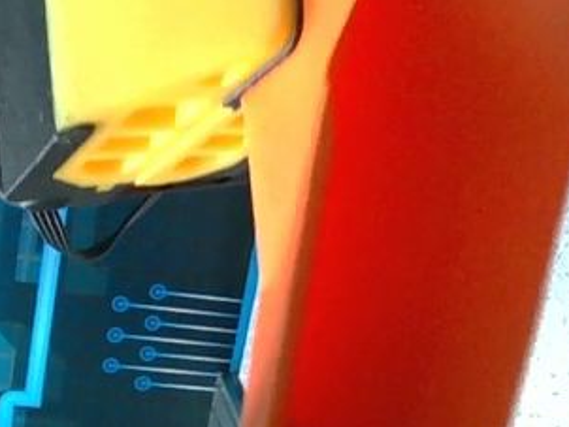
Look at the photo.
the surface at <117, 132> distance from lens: 0.112 meters
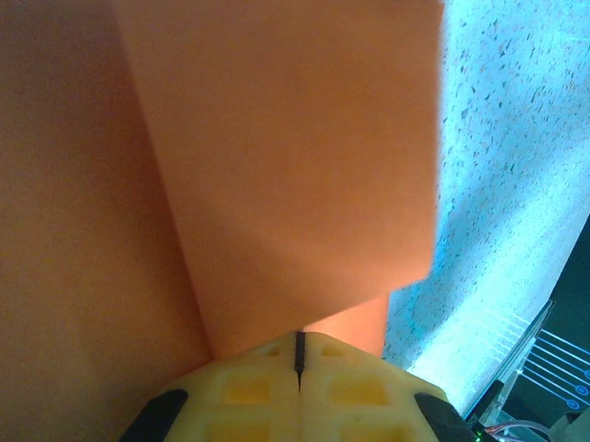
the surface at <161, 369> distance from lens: 0.067 meters
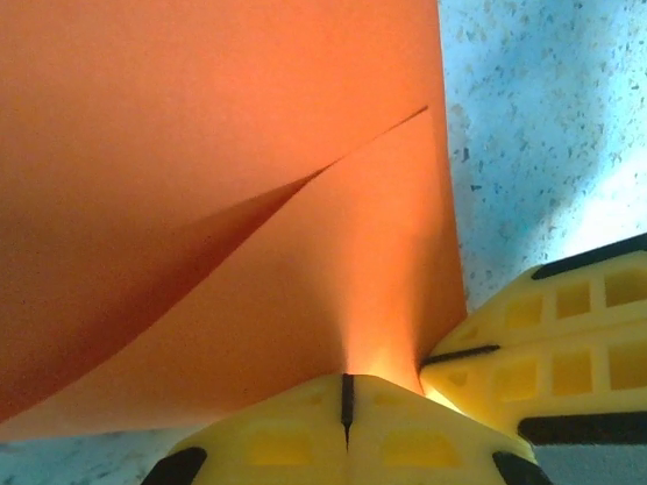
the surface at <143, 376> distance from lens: 0.071 meters
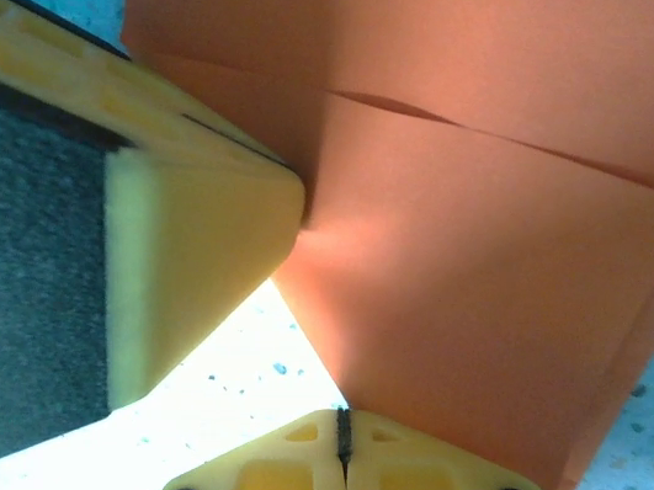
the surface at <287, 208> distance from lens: 0.076 meters
